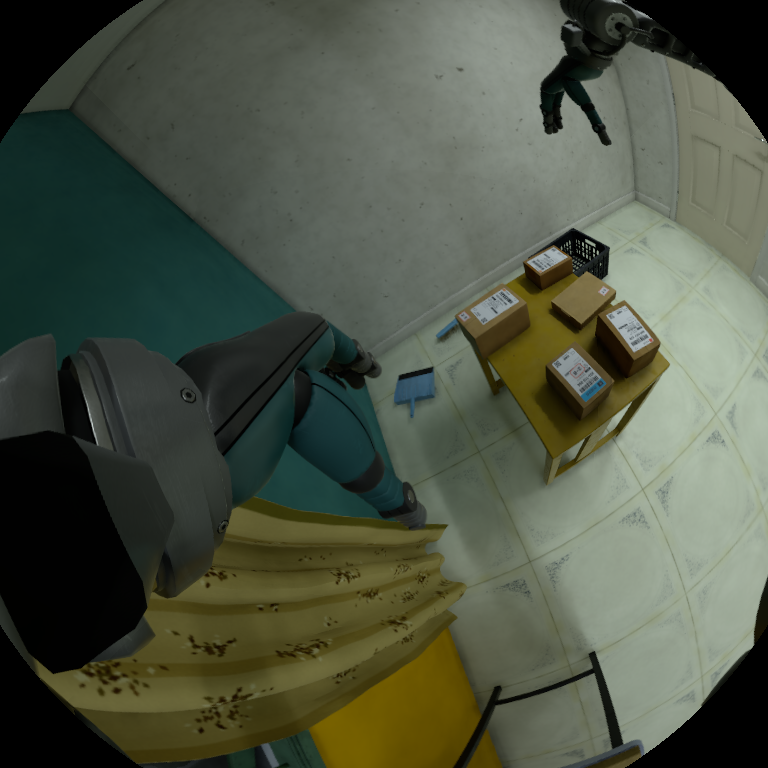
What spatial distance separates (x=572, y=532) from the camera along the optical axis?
2.791ft

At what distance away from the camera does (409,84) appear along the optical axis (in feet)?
2.27

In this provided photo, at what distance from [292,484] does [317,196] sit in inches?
48.11

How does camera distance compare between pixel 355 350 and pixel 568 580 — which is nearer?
pixel 355 350

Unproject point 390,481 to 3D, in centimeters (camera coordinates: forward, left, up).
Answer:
(11.9, -0.3, -4.4)

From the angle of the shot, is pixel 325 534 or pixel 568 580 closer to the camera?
pixel 325 534

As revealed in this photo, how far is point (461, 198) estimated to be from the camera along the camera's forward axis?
1.22m

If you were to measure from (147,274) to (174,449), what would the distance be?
0.94 m

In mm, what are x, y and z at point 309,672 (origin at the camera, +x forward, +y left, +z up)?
(258, 124, -479)

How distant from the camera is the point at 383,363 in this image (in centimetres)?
188.8

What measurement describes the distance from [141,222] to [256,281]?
68.3 centimetres

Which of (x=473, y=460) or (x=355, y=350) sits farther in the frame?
(x=473, y=460)

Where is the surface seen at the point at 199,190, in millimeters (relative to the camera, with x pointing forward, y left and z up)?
(823, 844, 885)

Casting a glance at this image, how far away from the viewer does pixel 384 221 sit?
1238mm

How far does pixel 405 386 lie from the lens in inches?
66.56

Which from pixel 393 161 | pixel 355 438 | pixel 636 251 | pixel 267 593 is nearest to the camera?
pixel 355 438

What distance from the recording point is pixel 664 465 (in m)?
0.71

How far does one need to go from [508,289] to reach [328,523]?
778 mm

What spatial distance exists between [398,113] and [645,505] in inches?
80.80

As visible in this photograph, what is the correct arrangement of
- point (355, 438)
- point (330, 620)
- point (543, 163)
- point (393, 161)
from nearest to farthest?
point (355, 438), point (330, 620), point (393, 161), point (543, 163)

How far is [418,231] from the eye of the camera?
132.4cm

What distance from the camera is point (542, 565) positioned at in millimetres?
850

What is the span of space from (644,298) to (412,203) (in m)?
1.47
